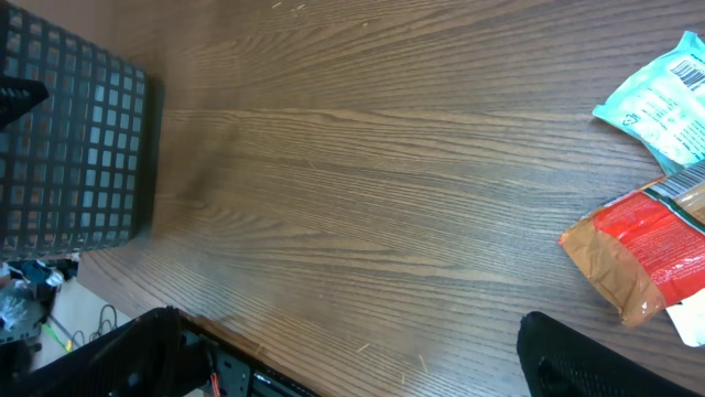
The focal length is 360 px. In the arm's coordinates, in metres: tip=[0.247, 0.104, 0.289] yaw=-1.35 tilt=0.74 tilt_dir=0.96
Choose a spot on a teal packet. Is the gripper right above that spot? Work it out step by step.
Teal packet: pixel (654, 106)
Going straight down, the gripper lands at: (509, 258)
Offset right in the picture ≈ 0.113 m
Offset up in the picture ≈ 0.123 m
Picture right, in the arm's axes = (cos(yaw), sin(yaw)) = (cos(-1.35), sin(-1.35)) = (0.219, -0.976)
Picture up, in the arm's axes = (-sin(yaw), cos(yaw)) = (0.976, 0.219)
Move = offset right × picture right + offset up × picture up = 0.113 × (0.219, -0.976) + 0.123 × (0.976, 0.219) = (0.145, -0.083) m
Target = tip + move = (0.247, 0.104) + (0.145, -0.083) = (0.392, 0.021) m
Length of the move = √(0.145² + (-0.083)²) = 0.167 m
Lined up (within 0.02 m)? 0.167 ≥ 0.02, so no
